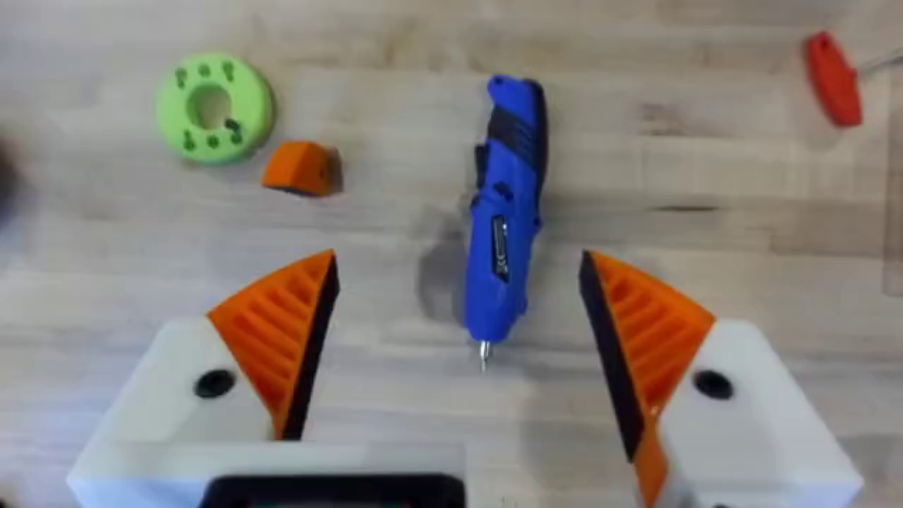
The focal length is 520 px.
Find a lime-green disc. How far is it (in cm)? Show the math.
Location: (212, 76)
Edges: (157, 108), (273, 108)
Size in pixels = 273 - 157 = 116 px
Real size ≈ 9.0 cm
Distance = focal length × real size / size in pixels = 520 × 9.0 / 116 = 40.3 cm
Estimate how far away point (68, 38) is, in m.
0.43
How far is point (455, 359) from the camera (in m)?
0.42
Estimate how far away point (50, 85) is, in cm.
43.0
